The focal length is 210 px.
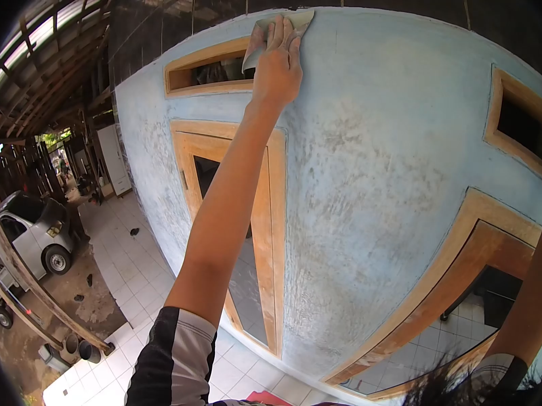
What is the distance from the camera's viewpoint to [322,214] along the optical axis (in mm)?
415

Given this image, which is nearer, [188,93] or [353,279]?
[353,279]

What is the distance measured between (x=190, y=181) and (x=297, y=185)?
44.5 centimetres

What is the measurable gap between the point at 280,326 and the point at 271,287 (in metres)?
0.32

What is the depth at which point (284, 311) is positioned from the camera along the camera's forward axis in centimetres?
75.6

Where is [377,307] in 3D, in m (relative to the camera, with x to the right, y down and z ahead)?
(0.269, 0.265, 0.430)

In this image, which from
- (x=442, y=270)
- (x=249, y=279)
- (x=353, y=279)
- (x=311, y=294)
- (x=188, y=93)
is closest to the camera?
(x=442, y=270)

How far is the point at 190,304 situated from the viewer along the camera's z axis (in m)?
0.22

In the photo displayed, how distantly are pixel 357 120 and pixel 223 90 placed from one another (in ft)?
1.02

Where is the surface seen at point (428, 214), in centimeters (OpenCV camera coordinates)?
(25.8, 1.8, 27.0)

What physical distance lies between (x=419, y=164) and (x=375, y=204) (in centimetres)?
10.8

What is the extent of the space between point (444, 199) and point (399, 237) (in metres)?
0.11

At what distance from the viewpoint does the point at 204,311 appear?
0.733 feet

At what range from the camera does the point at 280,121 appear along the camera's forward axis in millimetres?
376

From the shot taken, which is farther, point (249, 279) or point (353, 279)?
point (249, 279)

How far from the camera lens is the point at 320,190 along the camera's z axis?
0.39 meters

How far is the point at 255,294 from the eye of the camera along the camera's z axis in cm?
86.2

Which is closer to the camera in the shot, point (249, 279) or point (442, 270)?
point (442, 270)

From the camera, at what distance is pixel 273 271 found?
0.65 meters

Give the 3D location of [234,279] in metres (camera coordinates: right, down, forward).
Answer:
(-0.177, 0.367, 0.943)

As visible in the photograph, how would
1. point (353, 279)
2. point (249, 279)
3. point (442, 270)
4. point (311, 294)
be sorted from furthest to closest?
point (249, 279), point (311, 294), point (353, 279), point (442, 270)

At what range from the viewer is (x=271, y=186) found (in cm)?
47.7

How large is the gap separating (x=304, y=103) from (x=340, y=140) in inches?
3.56
